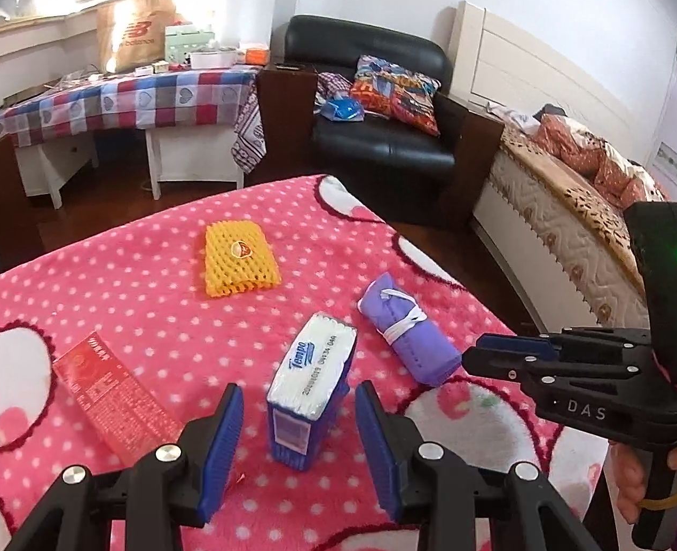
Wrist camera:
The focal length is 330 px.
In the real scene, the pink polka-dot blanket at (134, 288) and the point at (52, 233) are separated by 48.1in, point to point.
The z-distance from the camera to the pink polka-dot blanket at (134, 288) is 9.2in.
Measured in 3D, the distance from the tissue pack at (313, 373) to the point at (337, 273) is 6.6in.
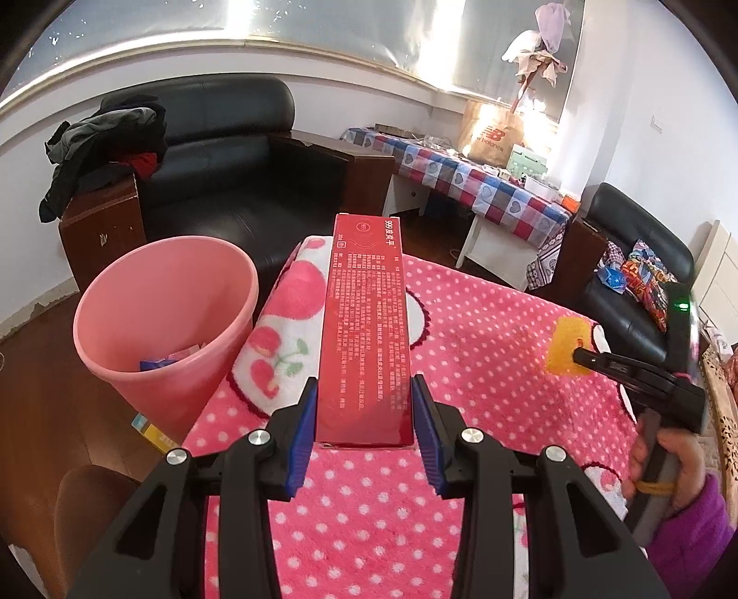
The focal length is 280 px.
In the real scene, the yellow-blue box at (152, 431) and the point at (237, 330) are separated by 12.0in, point to point.
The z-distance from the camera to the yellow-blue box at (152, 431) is 13.0in.
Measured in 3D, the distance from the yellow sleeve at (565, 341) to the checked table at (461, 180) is 44.7in.
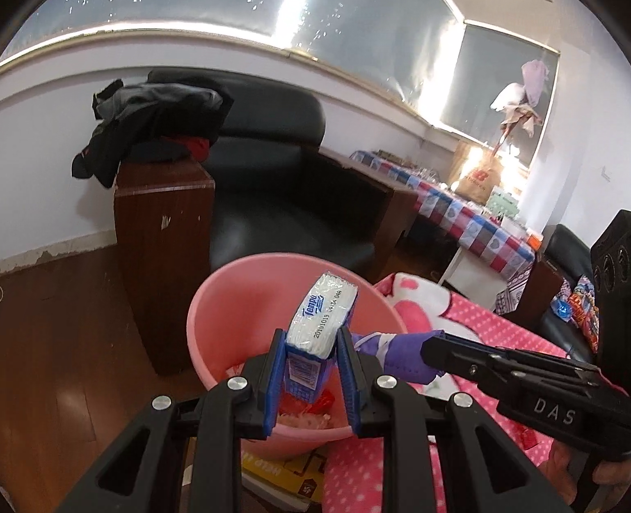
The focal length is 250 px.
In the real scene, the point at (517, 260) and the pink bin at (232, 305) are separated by 52.7in, point to point.
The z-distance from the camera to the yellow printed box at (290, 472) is 10.9in.
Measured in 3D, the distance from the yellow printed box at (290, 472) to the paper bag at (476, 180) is 70.3in.
